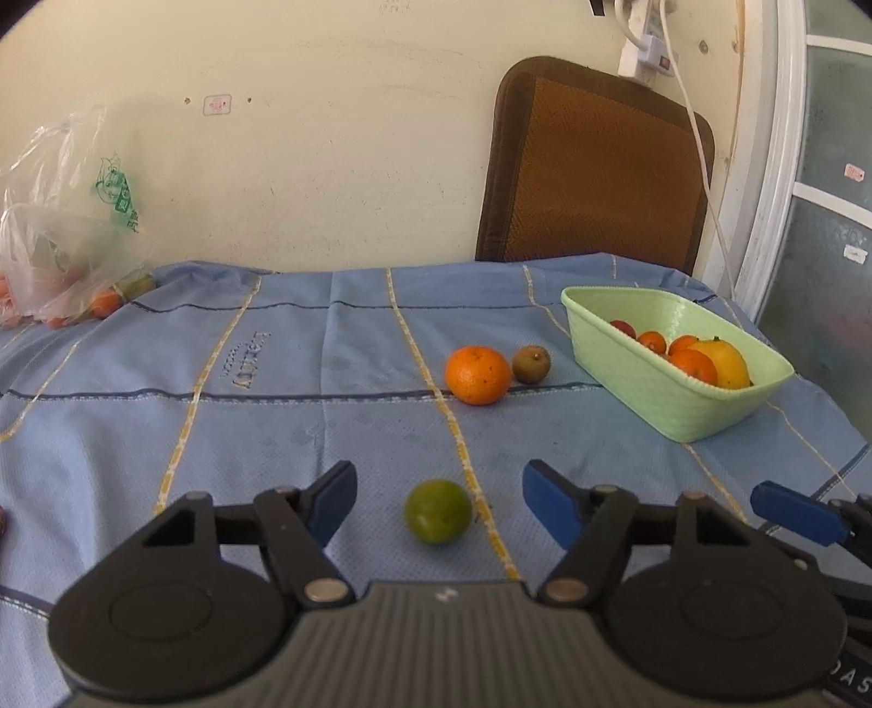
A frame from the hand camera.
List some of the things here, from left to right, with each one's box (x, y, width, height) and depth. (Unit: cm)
1. green lime: [404, 479, 69, 65], 15.4 cm
2. brown chair: [476, 57, 230, 216], 43.2 cm
3. brown kiwi: [512, 345, 39, 40], 27.2 cm
4. light green plastic basket: [561, 286, 233, 156], 21.8 cm
5. yellow lemon: [688, 337, 63, 52], 22.5 cm

